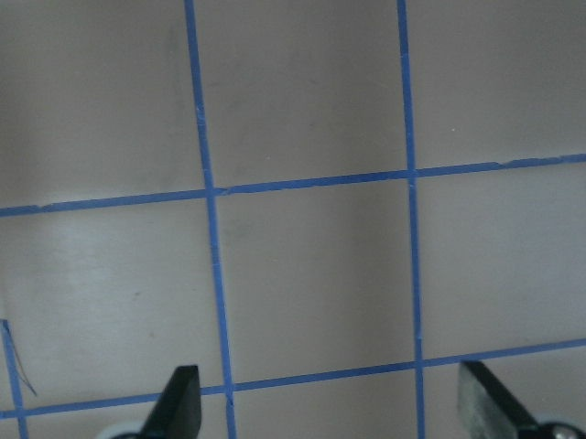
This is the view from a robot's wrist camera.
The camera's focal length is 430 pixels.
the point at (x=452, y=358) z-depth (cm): 54.3
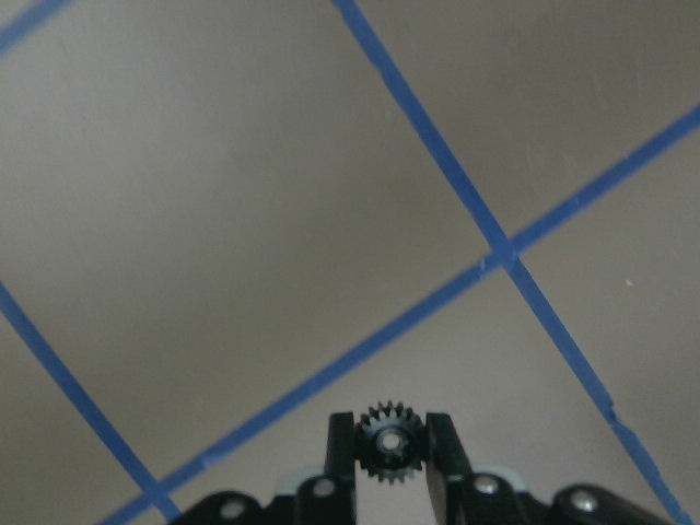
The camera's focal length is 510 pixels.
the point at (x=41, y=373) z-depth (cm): 28.5
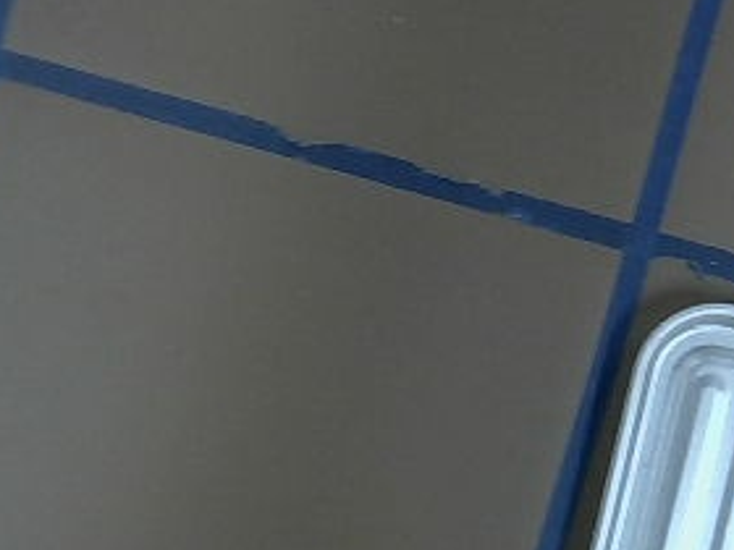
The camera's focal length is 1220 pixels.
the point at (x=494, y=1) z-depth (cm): 41.2
